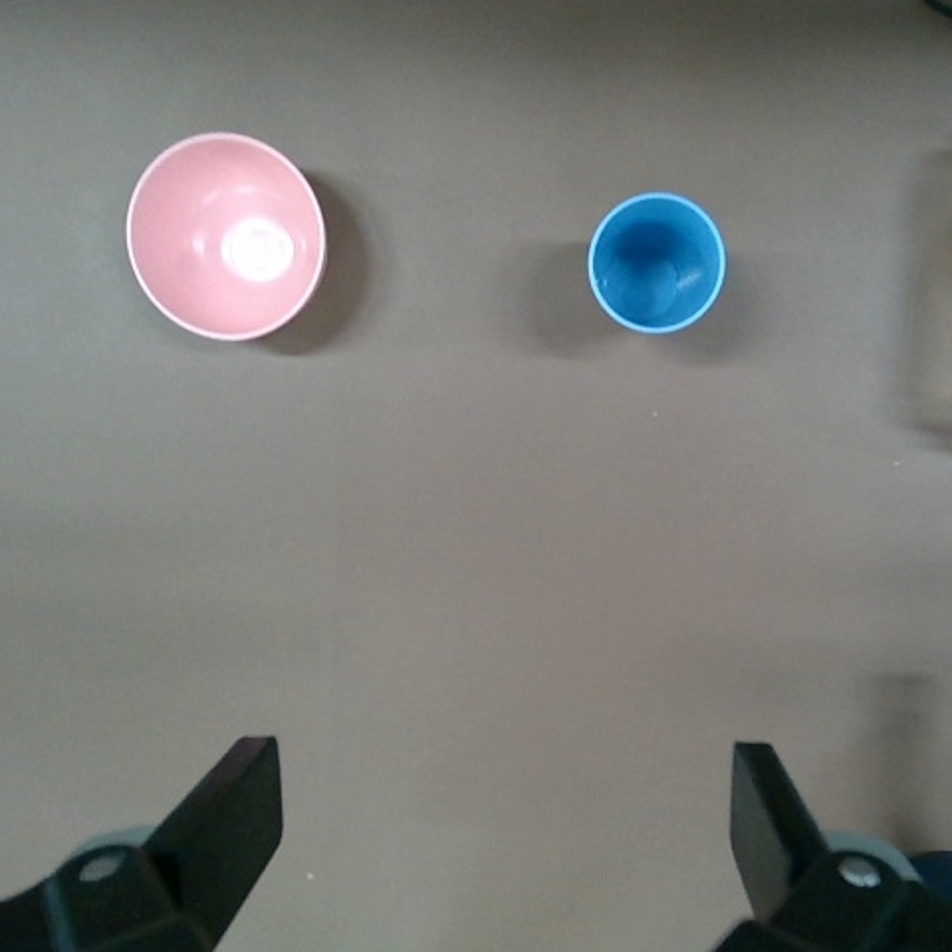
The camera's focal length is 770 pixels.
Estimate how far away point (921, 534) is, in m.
0.591
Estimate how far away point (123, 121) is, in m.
0.559
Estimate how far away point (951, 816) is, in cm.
62.2
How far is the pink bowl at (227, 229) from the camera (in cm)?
53.7
